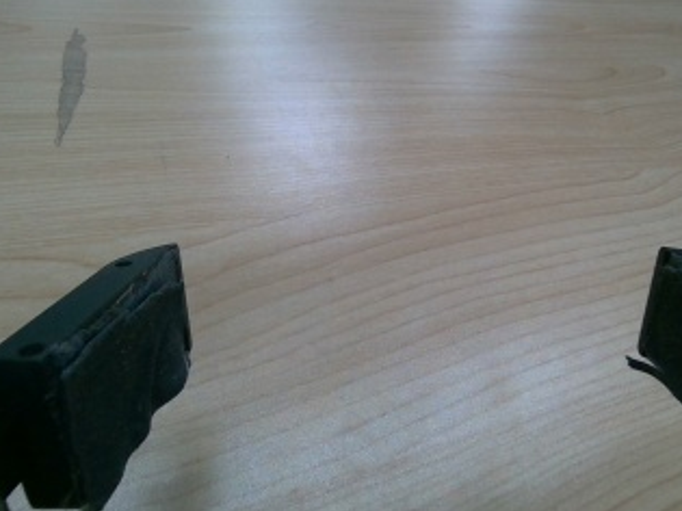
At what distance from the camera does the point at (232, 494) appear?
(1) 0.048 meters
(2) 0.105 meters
2
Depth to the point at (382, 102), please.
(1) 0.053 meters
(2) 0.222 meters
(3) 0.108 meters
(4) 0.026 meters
2
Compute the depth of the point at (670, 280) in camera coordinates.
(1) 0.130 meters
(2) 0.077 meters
2
